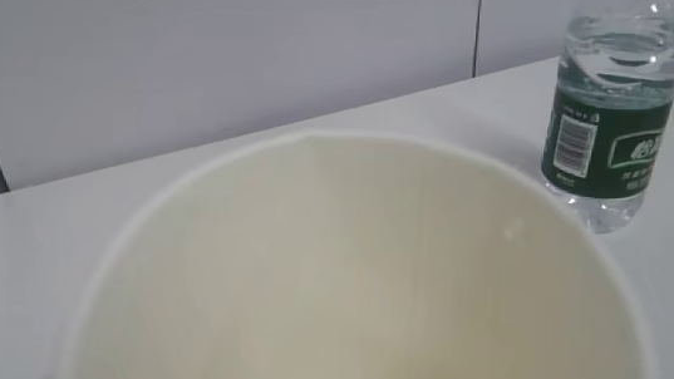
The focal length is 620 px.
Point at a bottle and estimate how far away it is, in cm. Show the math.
Location: (625, 49)
Edges: (557, 89), (668, 115)
Span in the image = √((668 − 557)² + (115 − 89)²) = 114 px
Real span ≈ 5.5 cm
Distance = focal length × real span ÷ span in the image = 620 × 5.5 ÷ 114 = 29.9 cm
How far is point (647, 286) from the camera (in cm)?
31.3
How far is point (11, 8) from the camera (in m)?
0.360
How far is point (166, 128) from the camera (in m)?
0.443
